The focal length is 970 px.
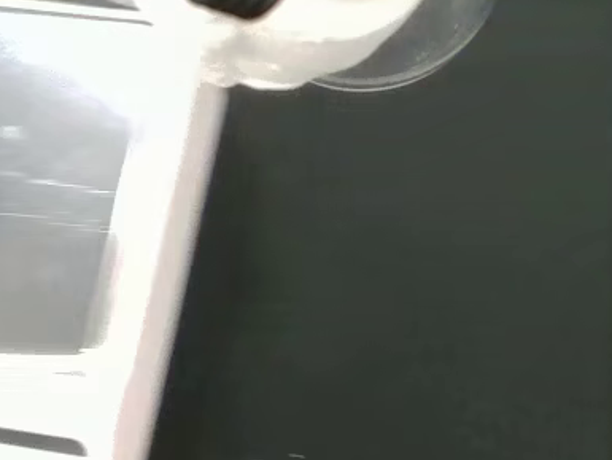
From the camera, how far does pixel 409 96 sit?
0.46 meters

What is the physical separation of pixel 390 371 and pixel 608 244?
11.1cm

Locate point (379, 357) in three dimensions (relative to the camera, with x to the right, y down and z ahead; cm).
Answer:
(3.0, 5.3, 40.2)

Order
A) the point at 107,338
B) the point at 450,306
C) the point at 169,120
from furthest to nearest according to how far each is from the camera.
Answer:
the point at 450,306
the point at 169,120
the point at 107,338

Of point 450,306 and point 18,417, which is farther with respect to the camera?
point 450,306

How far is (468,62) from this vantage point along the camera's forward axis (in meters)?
0.46

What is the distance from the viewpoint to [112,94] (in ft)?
1.23

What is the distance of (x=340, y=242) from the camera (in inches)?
16.69

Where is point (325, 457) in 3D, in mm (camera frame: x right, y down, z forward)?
(8, 91, 384)

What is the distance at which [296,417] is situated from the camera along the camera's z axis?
1.281 feet

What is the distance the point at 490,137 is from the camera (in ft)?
1.46

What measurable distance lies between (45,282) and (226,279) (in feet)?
0.31

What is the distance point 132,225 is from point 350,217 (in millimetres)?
116

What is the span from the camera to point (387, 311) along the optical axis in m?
0.41

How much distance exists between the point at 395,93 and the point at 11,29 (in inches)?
6.80

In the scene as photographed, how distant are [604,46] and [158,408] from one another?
10.42 inches

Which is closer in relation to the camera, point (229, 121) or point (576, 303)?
point (576, 303)

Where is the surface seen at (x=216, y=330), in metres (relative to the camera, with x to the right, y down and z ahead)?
(-0.038, 0.042, 0.408)

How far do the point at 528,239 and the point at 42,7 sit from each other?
0.734 ft

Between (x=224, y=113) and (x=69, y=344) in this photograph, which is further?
(x=224, y=113)

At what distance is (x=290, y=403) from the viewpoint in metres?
0.39

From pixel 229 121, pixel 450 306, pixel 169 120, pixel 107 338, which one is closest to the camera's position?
pixel 107 338

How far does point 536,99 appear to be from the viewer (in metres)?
0.45
